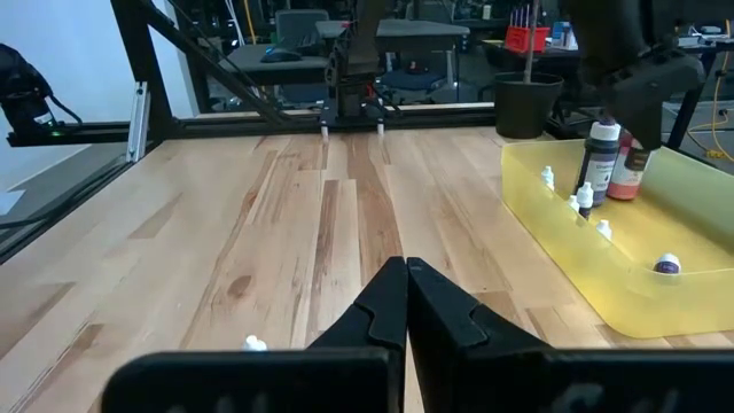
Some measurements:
As a diptych made by cutting this image in two, which panel omits the white cap near (604, 132), right or left?
=> left
If this image is rotated 90 degrees counterclockwise, would the pink bottle near (633, 156) end up above or below the gripper?
=> above
Measured horizontally, which side edge of the photo is a shorter distance from the pink bottle near (633, 156): right or left?
=> right
